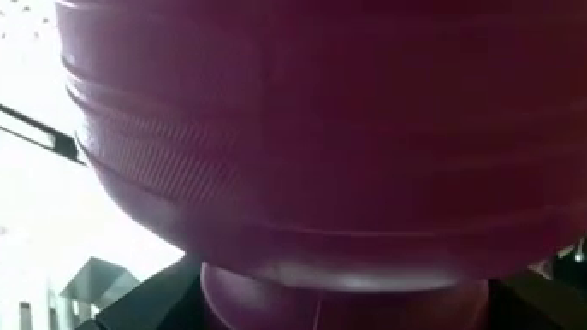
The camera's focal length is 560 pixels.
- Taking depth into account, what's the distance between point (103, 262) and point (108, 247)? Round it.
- 13 cm
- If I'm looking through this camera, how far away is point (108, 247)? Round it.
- 310 cm
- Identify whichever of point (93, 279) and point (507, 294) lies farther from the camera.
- point (93, 279)
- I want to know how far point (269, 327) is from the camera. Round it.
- 7 cm
